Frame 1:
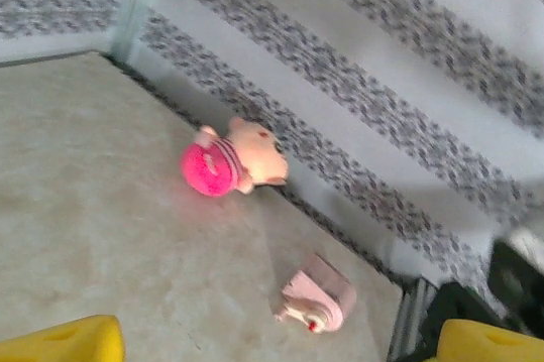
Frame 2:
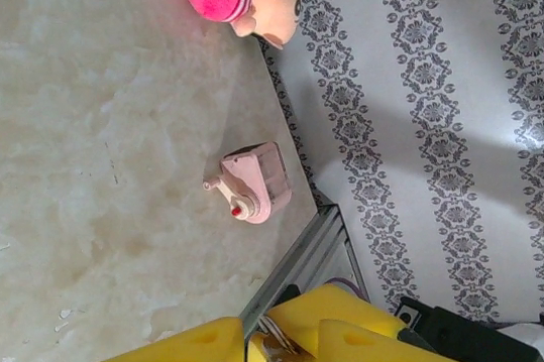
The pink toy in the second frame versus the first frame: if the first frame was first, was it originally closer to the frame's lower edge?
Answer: yes
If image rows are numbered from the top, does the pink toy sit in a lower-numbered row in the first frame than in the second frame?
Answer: no
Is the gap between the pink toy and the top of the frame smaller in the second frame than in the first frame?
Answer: yes
